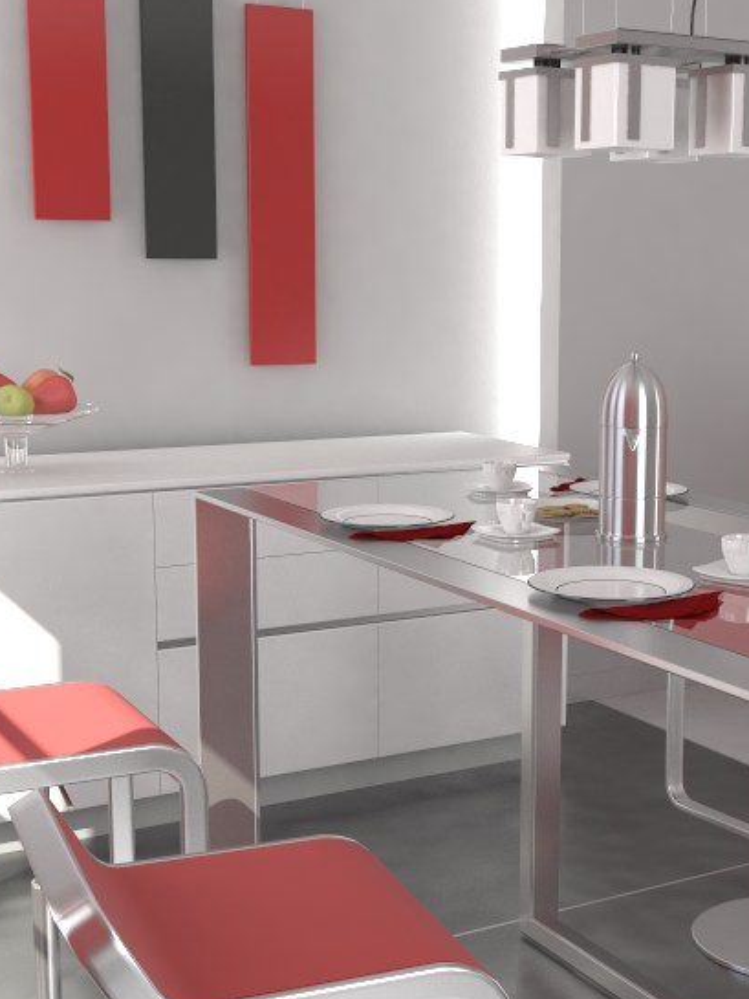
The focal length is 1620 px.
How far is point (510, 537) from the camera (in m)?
2.495
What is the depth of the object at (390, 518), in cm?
261.1
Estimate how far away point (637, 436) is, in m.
2.456
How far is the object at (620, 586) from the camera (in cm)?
210.1
